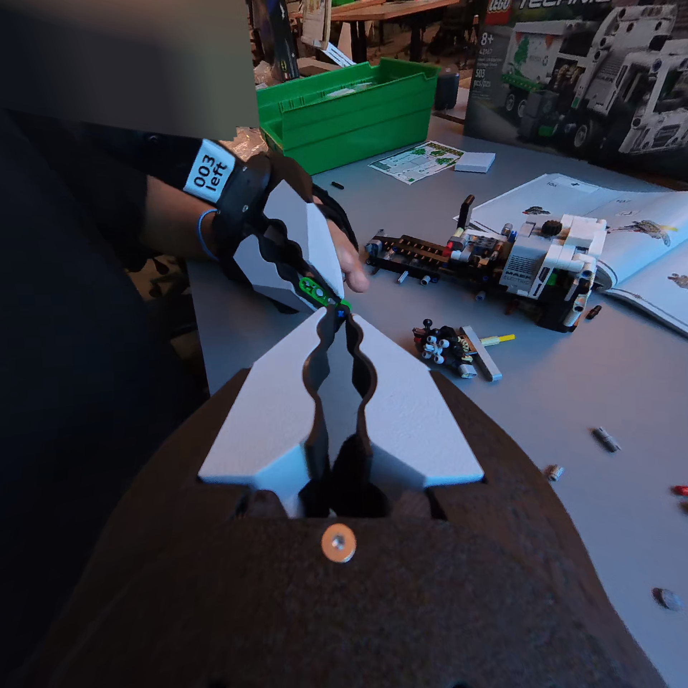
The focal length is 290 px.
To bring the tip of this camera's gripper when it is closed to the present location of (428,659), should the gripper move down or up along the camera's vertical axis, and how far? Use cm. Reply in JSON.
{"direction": "down", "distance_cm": 5.7}

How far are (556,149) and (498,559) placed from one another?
1.977 ft

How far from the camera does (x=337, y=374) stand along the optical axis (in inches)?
9.84

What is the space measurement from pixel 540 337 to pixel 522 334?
0.043 ft

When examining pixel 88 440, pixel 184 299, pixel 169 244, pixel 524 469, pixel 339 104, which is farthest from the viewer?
pixel 339 104

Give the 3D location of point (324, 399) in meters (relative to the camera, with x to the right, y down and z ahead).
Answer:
(-0.016, 0.045, 0.237)

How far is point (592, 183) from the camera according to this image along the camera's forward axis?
386 mm

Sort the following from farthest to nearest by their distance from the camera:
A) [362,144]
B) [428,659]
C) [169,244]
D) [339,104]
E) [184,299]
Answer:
[362,144] → [339,104] → [184,299] → [169,244] → [428,659]

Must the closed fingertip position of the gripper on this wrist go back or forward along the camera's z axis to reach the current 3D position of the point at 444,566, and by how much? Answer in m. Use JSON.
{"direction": "back", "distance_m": 0.106}

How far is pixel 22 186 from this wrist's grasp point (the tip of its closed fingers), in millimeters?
232

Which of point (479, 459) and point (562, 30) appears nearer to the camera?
point (479, 459)

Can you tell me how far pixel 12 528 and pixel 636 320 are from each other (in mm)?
440

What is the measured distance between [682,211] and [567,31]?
28.8cm

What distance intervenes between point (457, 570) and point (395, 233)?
376 millimetres

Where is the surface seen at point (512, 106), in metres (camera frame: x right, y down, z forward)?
(0.270, -0.381, 0.462)

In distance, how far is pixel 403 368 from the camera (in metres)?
0.096

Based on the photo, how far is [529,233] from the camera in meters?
0.235

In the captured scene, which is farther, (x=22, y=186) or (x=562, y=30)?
(x=562, y=30)

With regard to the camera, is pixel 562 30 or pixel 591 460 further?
pixel 562 30

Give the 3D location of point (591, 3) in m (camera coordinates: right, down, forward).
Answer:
(0.296, -0.406, 0.345)

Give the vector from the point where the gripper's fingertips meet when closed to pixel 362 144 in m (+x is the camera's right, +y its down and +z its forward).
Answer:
(0.034, -0.342, 0.365)

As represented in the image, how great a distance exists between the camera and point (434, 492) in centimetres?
6.2

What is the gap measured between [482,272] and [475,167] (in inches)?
11.29

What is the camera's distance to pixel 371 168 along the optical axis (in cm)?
51.0

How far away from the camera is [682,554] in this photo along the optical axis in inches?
5.94

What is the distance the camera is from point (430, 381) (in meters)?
0.090

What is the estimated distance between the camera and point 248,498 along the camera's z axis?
0.199 feet
